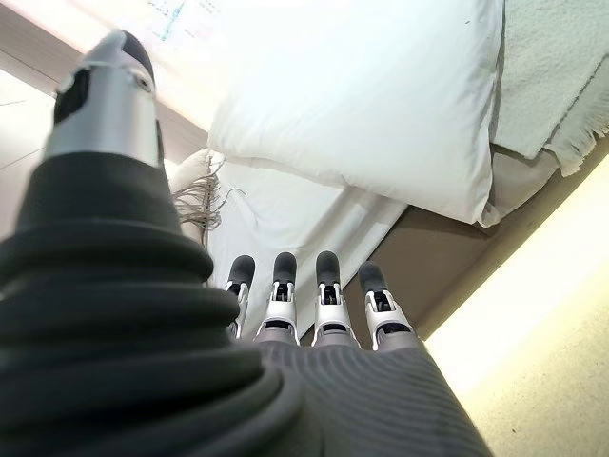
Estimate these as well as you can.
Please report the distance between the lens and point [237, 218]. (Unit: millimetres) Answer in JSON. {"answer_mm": 983}
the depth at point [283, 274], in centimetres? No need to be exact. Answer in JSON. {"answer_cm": 16}
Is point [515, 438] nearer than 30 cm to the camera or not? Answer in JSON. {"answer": false}
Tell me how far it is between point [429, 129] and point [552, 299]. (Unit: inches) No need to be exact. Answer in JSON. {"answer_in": 16}
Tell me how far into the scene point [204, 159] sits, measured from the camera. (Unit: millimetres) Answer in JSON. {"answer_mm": 1655}
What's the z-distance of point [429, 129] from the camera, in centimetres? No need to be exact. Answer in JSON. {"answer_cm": 44}
